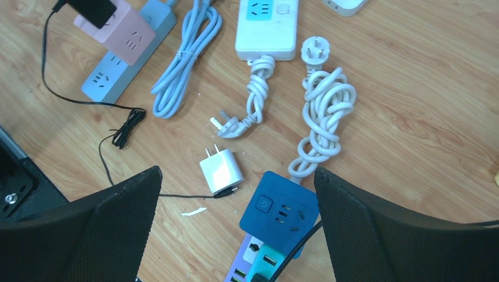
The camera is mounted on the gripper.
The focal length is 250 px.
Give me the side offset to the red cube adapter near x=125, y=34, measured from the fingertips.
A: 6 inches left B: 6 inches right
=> A: 6 inches left
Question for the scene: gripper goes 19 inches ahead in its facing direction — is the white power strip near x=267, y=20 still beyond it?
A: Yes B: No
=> B: No
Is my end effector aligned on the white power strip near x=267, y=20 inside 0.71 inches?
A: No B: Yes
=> A: No
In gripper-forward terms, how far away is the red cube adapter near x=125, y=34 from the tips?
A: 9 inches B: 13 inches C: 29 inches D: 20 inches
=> A: 9 inches
